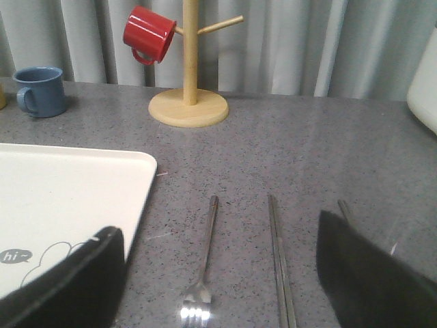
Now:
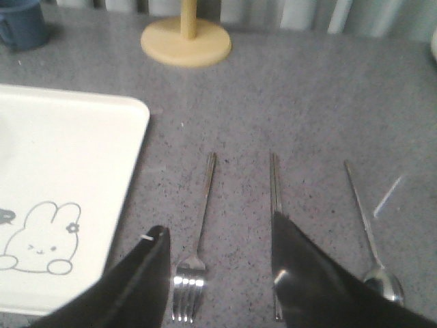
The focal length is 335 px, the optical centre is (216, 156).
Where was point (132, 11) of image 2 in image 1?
[140, 84]
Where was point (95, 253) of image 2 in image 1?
hidden
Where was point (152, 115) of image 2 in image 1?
[159, 166]
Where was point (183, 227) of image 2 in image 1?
[189, 262]
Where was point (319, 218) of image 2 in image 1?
hidden
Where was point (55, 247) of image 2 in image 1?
hidden
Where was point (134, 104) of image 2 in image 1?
[142, 157]
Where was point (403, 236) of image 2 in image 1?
hidden
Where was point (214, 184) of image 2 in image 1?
[217, 223]
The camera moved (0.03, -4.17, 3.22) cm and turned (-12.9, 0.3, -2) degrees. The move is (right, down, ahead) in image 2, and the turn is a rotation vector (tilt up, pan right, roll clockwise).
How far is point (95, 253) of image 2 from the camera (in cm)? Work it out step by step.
Match in image 1: hidden, so can't triangulate
Estimated depth: about 29.9 cm
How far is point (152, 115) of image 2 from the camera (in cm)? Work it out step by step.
Match in image 1: (159, 166)
Lens distortion: small
Corrected for the turn = (159, 166) rotated by (12.9, -0.3, 2) degrees = (157, 88)
Shift in y = 88 - 115 = -27 px
Pixels from centre = 88 - 156 = -68 px
Depth = (focal length * move down - pixels from centre * move ahead) / shift = (335 * (-4.17) - (-68) * 3.22) / (-27) = (-1396.95 - (-218.96)) / (-27) = -1177.99 / (-27) = 43.6 cm
